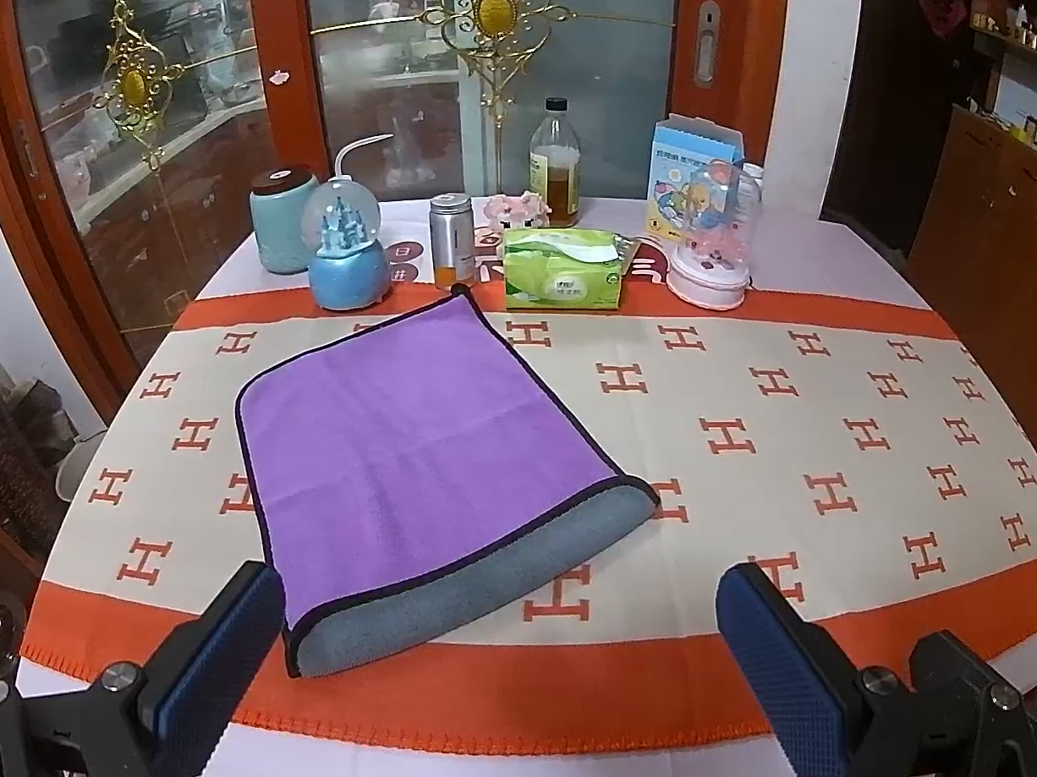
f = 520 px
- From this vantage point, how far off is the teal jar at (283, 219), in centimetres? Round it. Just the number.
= 62
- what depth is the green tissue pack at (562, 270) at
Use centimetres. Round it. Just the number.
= 56
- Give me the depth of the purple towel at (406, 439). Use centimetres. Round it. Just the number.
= 46
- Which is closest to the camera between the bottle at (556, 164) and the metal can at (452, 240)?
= metal can
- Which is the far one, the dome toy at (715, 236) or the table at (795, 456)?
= dome toy
